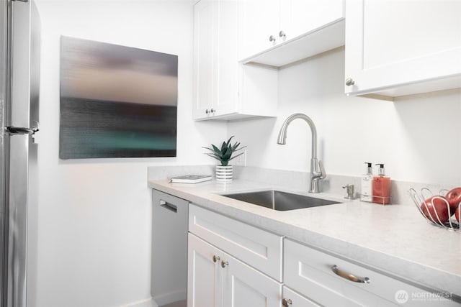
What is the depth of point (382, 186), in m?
1.343
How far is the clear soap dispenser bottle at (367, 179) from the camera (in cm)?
139.4
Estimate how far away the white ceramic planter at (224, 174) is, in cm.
224.2
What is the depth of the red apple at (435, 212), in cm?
95.0
